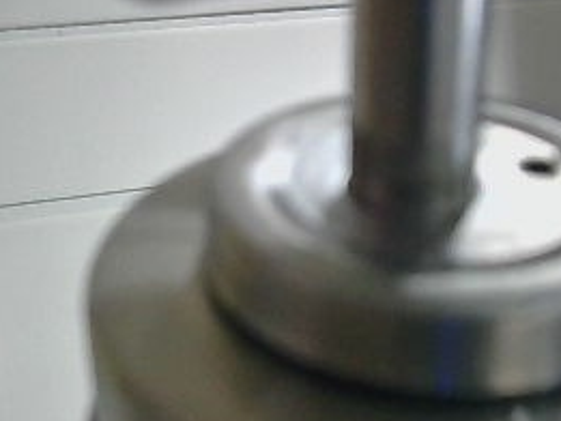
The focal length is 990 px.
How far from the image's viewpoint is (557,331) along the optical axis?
5.53 inches

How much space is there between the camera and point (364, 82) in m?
0.149

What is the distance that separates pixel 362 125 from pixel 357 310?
2.9cm

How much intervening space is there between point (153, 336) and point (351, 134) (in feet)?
0.149

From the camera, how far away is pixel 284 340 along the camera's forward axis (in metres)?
0.145

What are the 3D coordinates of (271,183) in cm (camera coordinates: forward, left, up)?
(15.7, 0.1, 0.4)

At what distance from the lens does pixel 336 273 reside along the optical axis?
143 millimetres

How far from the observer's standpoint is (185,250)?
16.7 cm

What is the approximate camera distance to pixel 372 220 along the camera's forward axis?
0.498 feet

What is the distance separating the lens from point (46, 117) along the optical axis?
240.9 cm

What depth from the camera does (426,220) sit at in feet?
0.498

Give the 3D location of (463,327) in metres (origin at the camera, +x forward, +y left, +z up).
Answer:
(0.137, -0.025, -0.016)

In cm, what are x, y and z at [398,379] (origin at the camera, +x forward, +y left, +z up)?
(14.0, -1.6, -2.4)

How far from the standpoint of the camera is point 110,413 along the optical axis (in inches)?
5.96
